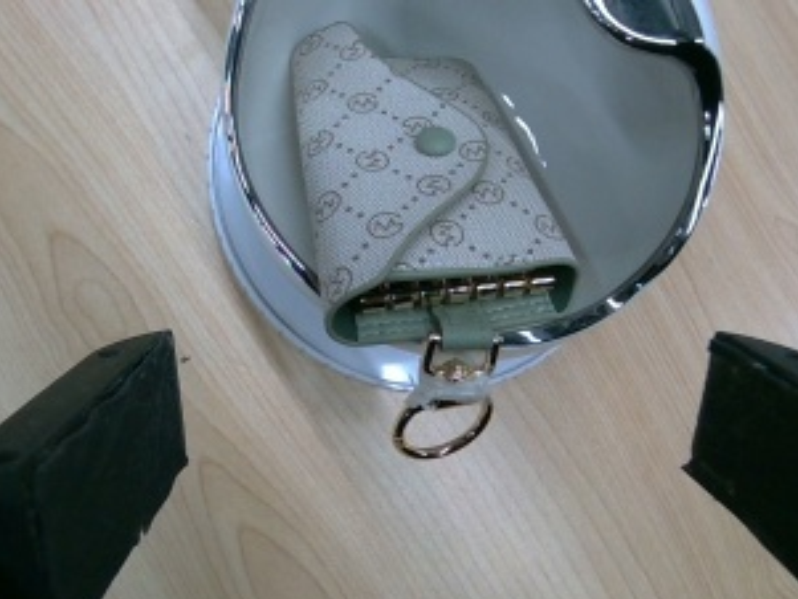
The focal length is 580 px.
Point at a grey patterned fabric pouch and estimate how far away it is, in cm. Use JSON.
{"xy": [446, 253], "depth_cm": 13.5}
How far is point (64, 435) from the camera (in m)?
0.06
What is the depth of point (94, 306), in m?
0.20
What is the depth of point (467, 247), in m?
0.14
